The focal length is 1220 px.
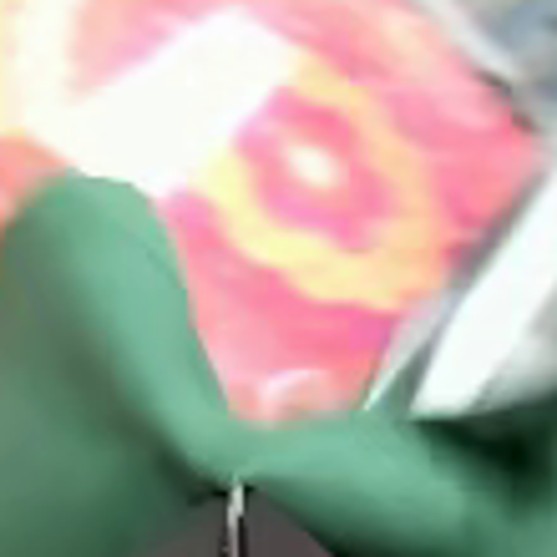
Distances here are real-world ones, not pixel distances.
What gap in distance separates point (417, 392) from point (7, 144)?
1.100ft

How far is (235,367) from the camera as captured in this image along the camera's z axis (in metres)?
0.79

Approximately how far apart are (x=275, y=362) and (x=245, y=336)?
2.7cm

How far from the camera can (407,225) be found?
968 millimetres

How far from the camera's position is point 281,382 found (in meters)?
0.81

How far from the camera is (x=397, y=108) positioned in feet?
3.37

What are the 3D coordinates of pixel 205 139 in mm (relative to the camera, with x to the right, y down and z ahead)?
(-52, -99, 871)

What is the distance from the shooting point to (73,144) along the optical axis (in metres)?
0.79

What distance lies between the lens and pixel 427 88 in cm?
106.7

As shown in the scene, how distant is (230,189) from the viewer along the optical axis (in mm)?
862

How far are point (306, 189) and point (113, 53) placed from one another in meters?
0.17

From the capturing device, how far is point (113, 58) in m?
0.85

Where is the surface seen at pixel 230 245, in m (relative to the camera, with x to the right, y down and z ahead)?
(-0.033, -0.023, 0.839)

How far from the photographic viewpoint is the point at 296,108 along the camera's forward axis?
3.103 feet

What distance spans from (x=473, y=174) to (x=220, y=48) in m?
0.26

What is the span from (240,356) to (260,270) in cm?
7.4

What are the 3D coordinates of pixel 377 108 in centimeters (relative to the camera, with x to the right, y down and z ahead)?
(8.0, -13.8, 100.6)

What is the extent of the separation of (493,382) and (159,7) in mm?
375
